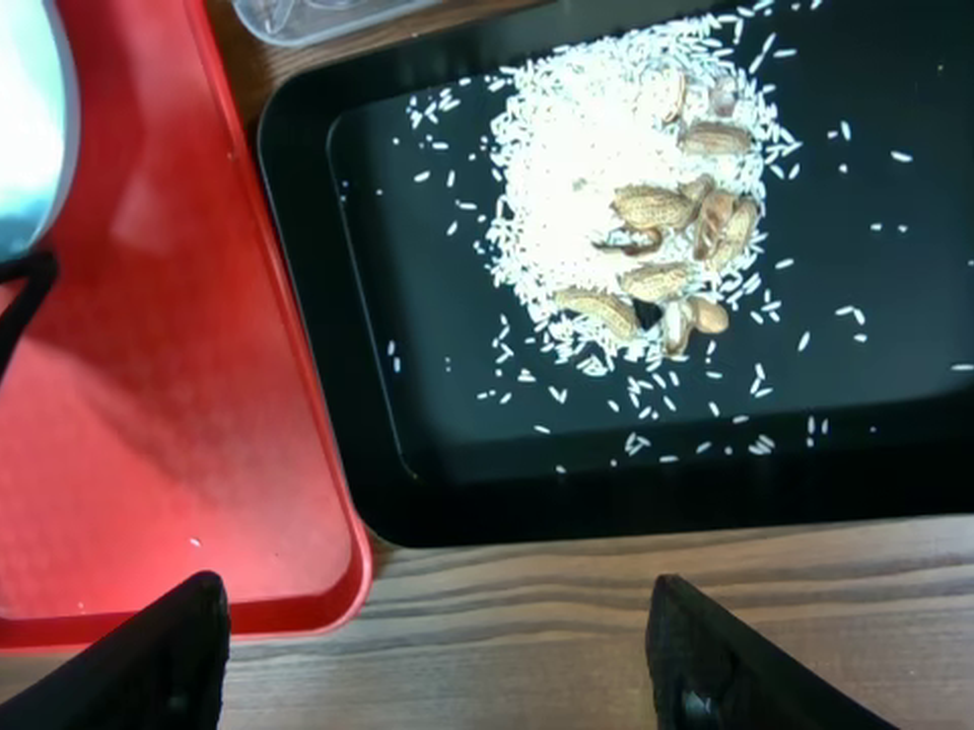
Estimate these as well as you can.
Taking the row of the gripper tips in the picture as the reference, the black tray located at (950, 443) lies above it.
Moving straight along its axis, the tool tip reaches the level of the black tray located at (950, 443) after 13.9 centimeters.
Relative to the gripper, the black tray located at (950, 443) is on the right.
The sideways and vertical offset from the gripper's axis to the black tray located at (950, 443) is 19.2 centimeters to the right and 5.7 centimeters down.
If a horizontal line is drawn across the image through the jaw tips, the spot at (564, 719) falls below it.
